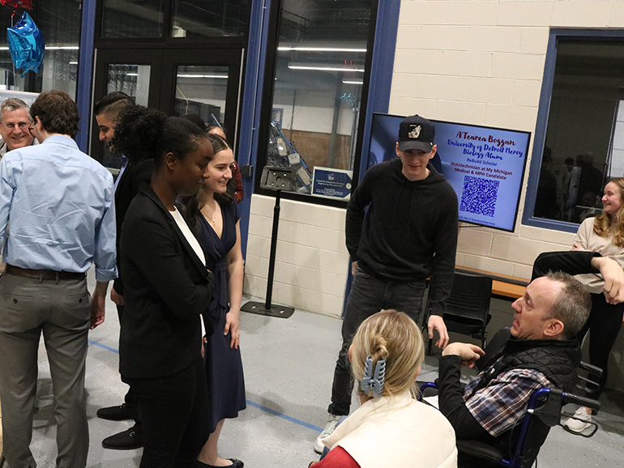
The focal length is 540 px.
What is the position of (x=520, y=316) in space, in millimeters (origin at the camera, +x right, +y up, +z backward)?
(696, -277, -1794)

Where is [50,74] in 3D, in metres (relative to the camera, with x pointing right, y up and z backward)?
(-3.46, 2.11, -7.12)

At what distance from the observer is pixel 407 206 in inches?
98.7

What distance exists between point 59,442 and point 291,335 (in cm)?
223

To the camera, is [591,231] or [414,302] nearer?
[414,302]

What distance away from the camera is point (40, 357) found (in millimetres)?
3393

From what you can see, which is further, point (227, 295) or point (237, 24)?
point (237, 24)

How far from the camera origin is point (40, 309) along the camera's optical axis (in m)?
1.97

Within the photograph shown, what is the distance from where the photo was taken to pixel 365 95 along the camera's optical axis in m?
4.53

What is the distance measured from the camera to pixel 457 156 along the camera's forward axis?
3980 mm

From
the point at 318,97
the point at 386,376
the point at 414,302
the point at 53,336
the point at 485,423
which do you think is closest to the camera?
the point at 386,376

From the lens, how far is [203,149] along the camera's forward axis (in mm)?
1561

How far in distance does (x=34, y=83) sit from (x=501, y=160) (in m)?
6.18

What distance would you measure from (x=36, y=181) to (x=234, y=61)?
3.52 meters

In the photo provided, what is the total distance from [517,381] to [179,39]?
4.95 meters

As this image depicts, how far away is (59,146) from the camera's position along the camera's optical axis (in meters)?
1.98

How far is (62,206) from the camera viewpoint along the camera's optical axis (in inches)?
76.9

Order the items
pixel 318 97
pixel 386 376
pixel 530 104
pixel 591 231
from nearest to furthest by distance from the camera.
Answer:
pixel 386 376 < pixel 591 231 < pixel 530 104 < pixel 318 97

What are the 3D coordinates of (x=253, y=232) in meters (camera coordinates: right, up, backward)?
(-0.56, 0.01, -5.10)

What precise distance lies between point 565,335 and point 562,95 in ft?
9.15

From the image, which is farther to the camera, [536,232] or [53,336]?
[536,232]

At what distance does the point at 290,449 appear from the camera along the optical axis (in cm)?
261

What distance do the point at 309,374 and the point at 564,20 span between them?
3025 millimetres
